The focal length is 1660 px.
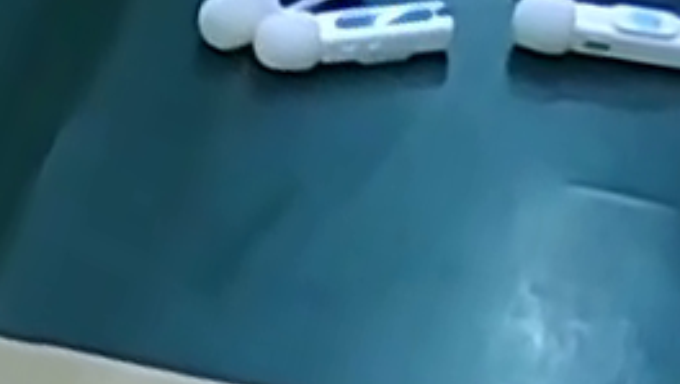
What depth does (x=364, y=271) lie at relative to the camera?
484 mm

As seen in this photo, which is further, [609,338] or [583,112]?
[583,112]

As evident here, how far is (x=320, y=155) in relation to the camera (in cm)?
52.2

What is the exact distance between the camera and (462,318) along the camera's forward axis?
1.553 feet

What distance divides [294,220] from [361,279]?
0.03m

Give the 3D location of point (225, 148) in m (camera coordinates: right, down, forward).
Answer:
(-0.036, -0.014, 0.513)

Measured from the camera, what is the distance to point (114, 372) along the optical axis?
41.9 centimetres

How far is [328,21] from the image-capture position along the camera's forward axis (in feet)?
1.77

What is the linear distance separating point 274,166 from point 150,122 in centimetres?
4.0

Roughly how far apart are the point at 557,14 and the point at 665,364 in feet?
0.44

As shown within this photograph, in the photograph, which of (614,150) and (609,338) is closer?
(609,338)

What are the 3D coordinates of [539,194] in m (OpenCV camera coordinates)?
(0.061, 0.001, 0.507)

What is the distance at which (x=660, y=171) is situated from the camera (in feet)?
1.70

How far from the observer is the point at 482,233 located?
0.50 metres

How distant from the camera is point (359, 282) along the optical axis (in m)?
0.48

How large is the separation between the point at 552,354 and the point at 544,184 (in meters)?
0.06

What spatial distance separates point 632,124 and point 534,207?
55mm

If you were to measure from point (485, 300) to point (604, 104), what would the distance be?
0.10 m

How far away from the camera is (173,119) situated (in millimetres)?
512

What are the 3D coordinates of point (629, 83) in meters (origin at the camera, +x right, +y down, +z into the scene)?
(0.096, -0.036, 0.548)
